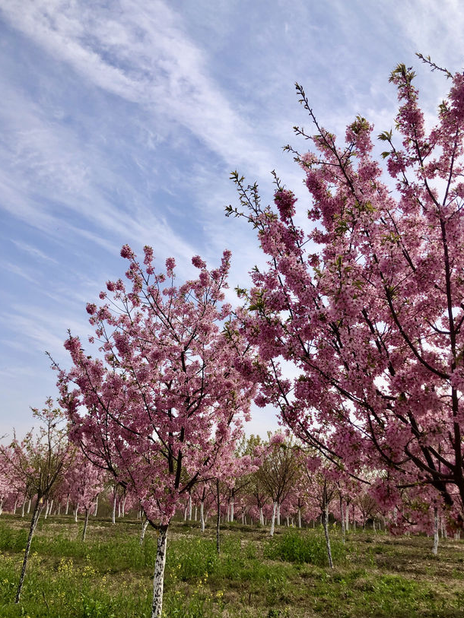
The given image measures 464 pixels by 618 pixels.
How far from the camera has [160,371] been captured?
9093 mm

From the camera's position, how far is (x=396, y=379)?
4.54 meters

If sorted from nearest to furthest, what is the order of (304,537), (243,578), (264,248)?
(264,248)
(243,578)
(304,537)

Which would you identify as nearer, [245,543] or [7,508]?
[245,543]

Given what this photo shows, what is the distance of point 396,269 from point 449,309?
2.48ft

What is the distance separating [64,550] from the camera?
51.7 feet

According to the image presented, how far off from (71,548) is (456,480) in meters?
17.8

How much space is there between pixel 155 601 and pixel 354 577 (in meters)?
8.97

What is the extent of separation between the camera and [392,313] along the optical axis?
13.8 ft

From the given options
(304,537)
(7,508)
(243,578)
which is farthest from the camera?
(7,508)

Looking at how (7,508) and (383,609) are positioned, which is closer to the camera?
(383,609)

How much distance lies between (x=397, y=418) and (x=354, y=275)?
76.1 inches

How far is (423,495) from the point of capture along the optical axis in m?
4.20

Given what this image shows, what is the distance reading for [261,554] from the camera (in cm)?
1654

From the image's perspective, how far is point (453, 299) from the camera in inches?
188

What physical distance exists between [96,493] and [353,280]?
3073 cm

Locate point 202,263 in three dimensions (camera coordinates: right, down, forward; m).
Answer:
(-0.84, -1.32, 10.32)

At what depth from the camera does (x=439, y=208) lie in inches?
186

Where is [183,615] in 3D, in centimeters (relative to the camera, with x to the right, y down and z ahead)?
(-117, 746, 877)

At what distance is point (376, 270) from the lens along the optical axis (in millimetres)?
4640

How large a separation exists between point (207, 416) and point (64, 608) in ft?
18.7

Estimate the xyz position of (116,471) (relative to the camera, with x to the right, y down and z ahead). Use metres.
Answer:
(-2.59, 3.63, 8.03)

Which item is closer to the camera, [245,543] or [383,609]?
[383,609]
